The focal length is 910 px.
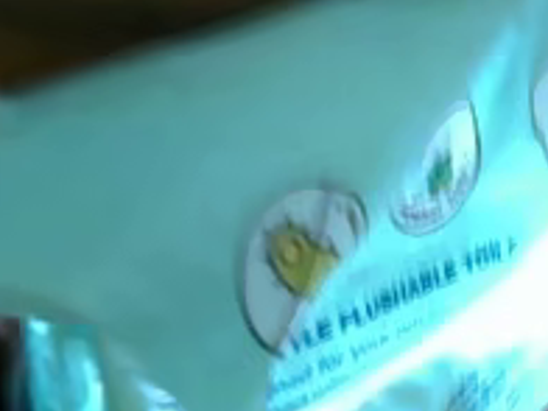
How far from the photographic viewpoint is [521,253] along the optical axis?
0.345 ft

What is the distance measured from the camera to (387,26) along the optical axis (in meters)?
0.088

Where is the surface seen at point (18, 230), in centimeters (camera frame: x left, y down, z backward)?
(1.9, 0.2, -7.8)

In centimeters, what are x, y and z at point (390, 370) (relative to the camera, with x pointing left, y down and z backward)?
(-1.3, 1.8, -9.9)

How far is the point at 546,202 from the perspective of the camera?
0.340ft

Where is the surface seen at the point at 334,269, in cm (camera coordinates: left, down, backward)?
(-0.6, 0.6, -8.5)

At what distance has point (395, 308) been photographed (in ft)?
0.311

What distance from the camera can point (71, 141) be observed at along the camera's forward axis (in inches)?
3.15

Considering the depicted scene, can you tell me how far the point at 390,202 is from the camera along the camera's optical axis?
8.7 cm

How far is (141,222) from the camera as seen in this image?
0.258ft

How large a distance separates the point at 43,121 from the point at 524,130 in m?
0.049

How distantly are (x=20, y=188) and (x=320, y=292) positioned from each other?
0.087ft

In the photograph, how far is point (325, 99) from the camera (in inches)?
3.32

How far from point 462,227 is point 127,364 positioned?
0.124 feet

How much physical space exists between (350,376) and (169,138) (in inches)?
1.25

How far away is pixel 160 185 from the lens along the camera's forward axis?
0.261 ft

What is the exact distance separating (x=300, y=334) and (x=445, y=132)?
0.078 ft

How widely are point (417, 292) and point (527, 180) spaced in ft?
0.060
